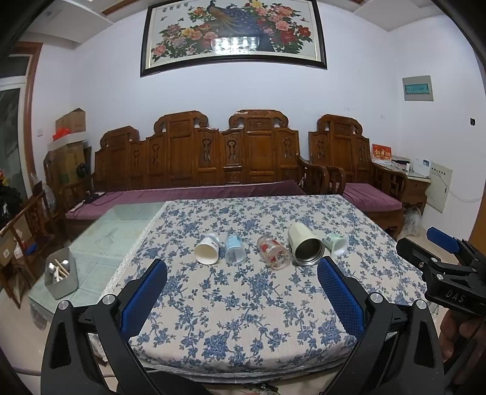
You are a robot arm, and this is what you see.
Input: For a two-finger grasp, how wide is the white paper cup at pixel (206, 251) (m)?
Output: 0.07
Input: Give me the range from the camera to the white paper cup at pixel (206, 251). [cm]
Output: 51
